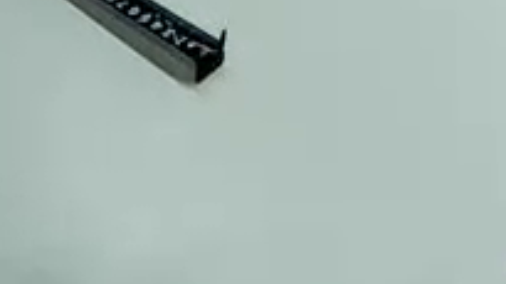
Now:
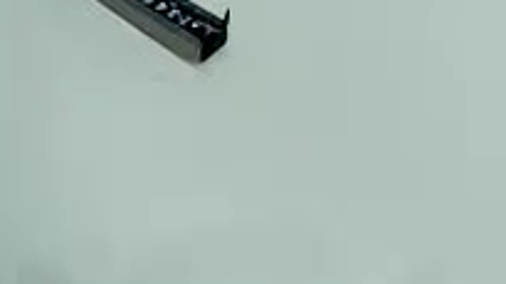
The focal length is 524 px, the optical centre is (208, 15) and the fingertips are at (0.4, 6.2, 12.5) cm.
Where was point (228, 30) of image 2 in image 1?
[224, 51]
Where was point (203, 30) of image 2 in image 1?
[198, 51]
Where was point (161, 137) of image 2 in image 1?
[155, 158]
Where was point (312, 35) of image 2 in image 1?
[311, 52]
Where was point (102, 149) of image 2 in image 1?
[95, 171]
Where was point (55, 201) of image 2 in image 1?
[48, 222]
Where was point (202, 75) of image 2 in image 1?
[198, 96]
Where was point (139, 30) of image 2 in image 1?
[133, 50]
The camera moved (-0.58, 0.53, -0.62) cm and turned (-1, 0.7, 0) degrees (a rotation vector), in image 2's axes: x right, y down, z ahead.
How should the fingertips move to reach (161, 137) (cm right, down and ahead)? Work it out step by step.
Same point in image 1: (155, 158)
Lens distortion: too large to triangulate
Depth ≈ 26.2 cm
Right of the camera = (x − centre x) × depth ÷ focal length = (161 − 208) × 26.2 ÷ 524 = -2.3 cm
Down from the camera = (y − centre y) × depth ÷ focal length = (137 − 15) × 26.2 ÷ 524 = 6.1 cm
Offset = (right, down, depth) − fingertips = (-2.3, 6.1, 26.2) − (0.4, 6.2, 12.5) = (-2.7, -0.1, 13.7) cm
If I closed now, would that point be between the fingertips? no
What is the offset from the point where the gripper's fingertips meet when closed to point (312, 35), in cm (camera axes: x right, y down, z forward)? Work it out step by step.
Same point in image 1: (311, 52)
Lens distortion: small
With the camera's turn undone = (311, 52) rotated by (1, -0.7, 0) degrees = (304, 43)
Parallax in x = 304 − 312 = -8 px, too small to triangulate
Depth ≈ 33.0 cm
Right of the camera = (x − centre x) × depth ÷ focal length = (312 − 208) × 33.0 ÷ 524 = 6.5 cm
Down from the camera = (y − centre y) × depth ÷ focal length = (35 − 15) × 33.0 ÷ 524 = 1.3 cm
Offset = (right, down, depth) − fingertips = (6.5, 1.3, 33.0) − (0.4, 6.2, 12.5) = (6.1, -4.9, 20.5) cm
If I closed now, would that point be between the fingertips? no
